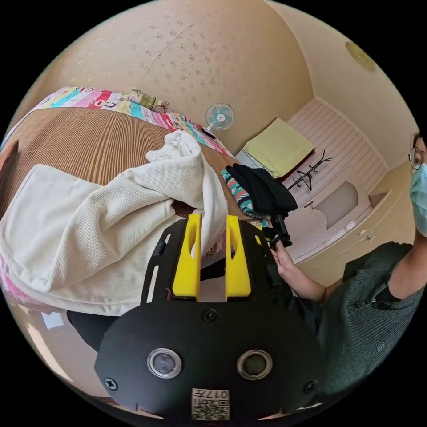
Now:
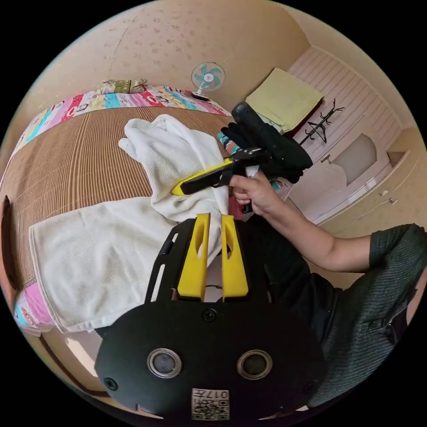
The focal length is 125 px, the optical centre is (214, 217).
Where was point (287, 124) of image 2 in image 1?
[278, 171]
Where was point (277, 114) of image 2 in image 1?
[271, 161]
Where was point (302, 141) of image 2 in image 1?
[289, 187]
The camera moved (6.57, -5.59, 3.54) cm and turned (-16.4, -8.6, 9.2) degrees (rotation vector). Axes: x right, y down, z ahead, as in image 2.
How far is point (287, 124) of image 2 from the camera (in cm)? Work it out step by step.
Match in image 1: (278, 171)
Lens distortion: too large to triangulate
Depth ~ 129.7 cm
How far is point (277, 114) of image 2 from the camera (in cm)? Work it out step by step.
Match in image 1: (271, 161)
Lens distortion: too large to triangulate
Depth ~ 129.6 cm
